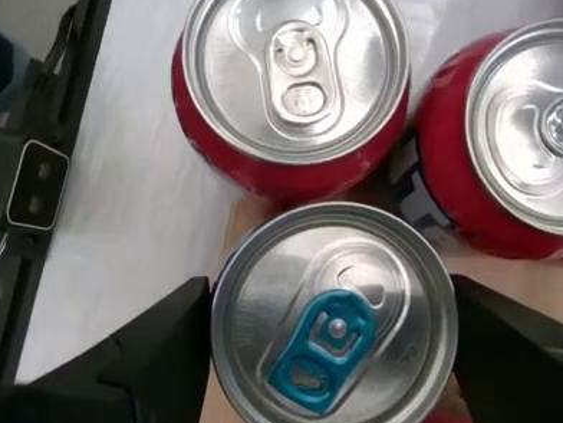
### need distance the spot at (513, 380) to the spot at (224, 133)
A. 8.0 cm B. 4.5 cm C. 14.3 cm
A.

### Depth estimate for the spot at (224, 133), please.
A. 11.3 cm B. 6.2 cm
A.

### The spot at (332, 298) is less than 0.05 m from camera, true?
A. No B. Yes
A.

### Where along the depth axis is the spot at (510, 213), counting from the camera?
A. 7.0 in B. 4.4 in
B.

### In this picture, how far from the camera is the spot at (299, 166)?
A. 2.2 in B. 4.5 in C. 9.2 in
B.

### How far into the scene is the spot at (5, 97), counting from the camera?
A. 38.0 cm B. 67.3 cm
B.

